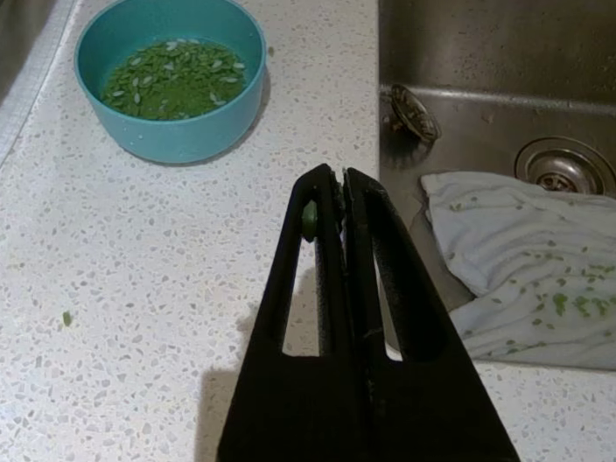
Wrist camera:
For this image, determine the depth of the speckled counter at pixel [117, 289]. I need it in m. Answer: I'd say 0.288m.
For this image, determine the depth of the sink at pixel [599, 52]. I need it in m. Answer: I'd say 0.550m.
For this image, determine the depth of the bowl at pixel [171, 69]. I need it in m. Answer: I'd say 0.344m.
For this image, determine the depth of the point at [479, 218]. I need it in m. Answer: I'd say 0.523m.
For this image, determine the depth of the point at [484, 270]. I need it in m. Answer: I'd say 0.499m.
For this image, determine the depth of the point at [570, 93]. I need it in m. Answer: I'd say 0.591m.
